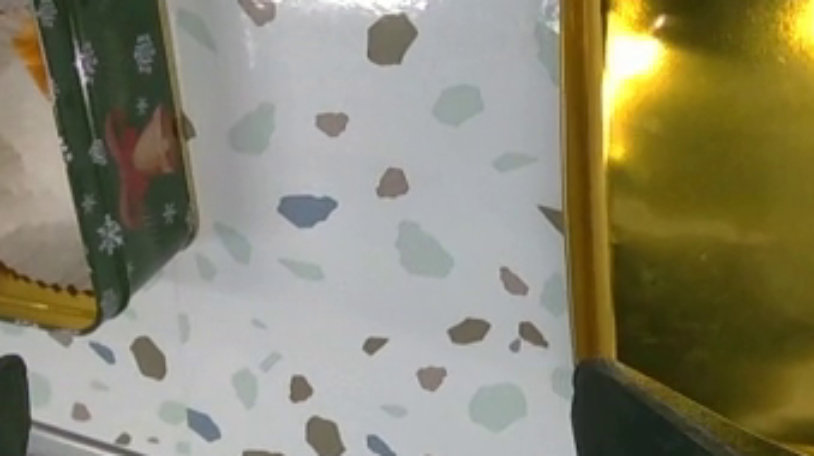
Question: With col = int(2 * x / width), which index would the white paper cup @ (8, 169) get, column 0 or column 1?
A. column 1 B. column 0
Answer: B. column 0

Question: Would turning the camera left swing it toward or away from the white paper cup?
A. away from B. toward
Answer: B. toward

